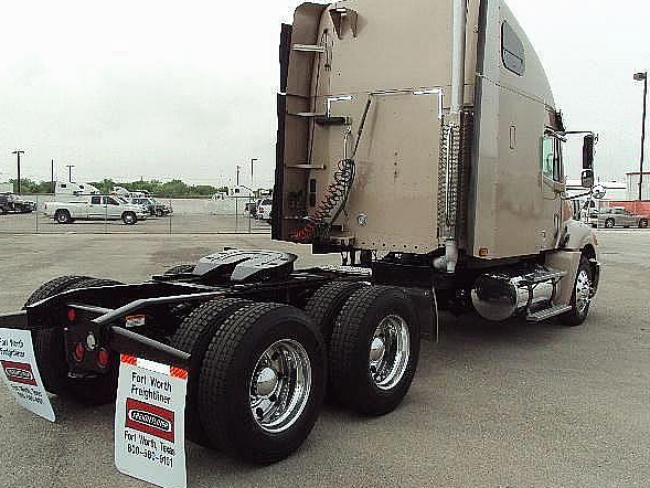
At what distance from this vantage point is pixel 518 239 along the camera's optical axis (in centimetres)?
737

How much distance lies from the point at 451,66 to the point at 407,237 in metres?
1.73

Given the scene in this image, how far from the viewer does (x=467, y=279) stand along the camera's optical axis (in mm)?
7988

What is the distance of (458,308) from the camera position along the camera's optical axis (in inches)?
335

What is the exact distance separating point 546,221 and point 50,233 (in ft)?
86.6

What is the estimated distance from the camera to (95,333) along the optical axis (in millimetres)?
4367

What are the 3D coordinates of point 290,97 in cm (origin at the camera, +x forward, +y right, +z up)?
(739, -37, 160)

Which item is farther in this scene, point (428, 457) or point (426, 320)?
point (426, 320)

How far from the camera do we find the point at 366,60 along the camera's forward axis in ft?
23.4

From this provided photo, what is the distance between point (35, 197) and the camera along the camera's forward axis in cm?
6328

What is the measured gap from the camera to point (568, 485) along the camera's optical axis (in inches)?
157

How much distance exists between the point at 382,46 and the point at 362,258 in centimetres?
232

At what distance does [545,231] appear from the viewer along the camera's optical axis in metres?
8.16

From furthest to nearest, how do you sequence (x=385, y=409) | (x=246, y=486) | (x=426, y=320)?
(x=426, y=320) > (x=385, y=409) > (x=246, y=486)

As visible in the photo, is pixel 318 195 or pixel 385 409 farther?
pixel 318 195

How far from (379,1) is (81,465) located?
5306mm

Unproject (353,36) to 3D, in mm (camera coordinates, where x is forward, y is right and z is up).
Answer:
(7250, 308, 2220)

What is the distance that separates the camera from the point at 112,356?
4394mm

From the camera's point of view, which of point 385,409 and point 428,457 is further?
point 385,409

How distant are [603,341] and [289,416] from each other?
16.9 ft

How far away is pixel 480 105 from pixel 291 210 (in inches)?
93.7

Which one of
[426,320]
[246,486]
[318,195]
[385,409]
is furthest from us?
[318,195]

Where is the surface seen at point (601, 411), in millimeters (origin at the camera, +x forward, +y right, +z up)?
(5413, 2219, -1339)
